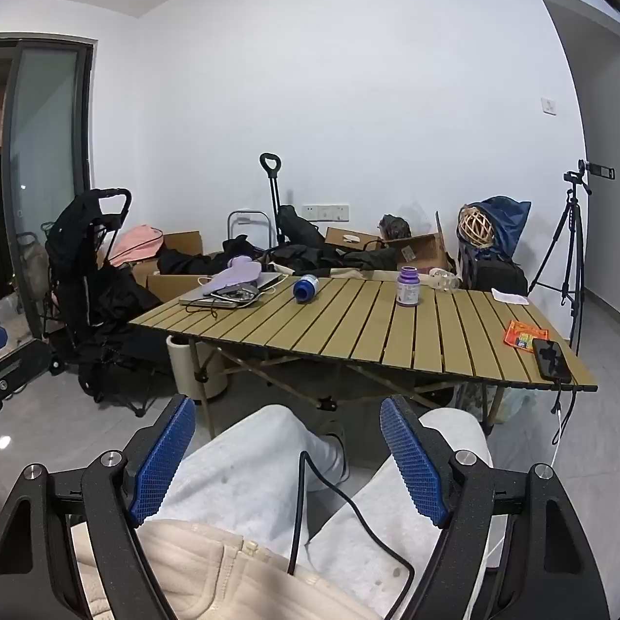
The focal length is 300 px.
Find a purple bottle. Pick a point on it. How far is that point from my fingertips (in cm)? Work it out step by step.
Where the fingertips would meet: at (291, 399), depth ≈ 12.9 cm
Purple bottle: at (408, 290), depth ≈ 74.9 cm
Forward = object depth - fingertip depth = 74.9 - 12.9 = 62.0 cm
Right of the fingertips ≈ 31.3 cm
Down from the fingertips ≈ -10.6 cm
Straight-line distance = √(forward² + right² + down²) = √(62.0² + 31.3² + (-10.6)²) = 70.3 cm
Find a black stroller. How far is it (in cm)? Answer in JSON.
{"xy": [93, 299], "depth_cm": 114.8}
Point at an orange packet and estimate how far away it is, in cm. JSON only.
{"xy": [519, 336], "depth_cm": 54.7}
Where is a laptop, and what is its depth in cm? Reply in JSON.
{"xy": [193, 299], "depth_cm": 89.5}
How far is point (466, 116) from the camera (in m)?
1.041
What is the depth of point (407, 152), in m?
1.239
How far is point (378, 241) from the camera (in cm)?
110.7
